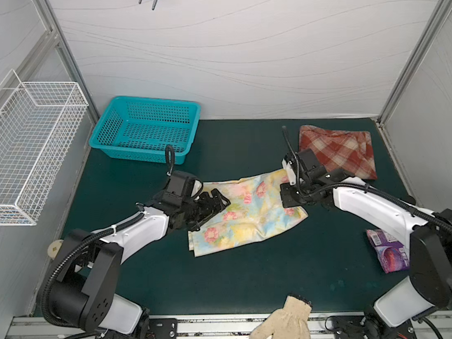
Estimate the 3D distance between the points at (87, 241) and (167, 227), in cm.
20.9
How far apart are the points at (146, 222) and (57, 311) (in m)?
0.196
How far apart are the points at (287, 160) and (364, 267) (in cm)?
42.2
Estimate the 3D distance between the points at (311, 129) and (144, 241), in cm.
81.0
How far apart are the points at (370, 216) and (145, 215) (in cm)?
42.8
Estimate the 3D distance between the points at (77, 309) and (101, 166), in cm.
72.7
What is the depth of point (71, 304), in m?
0.433
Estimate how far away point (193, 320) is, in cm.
78.3
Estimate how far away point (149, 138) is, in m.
1.182
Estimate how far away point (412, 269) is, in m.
0.490
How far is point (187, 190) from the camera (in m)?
0.742
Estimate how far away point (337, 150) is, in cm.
110.5
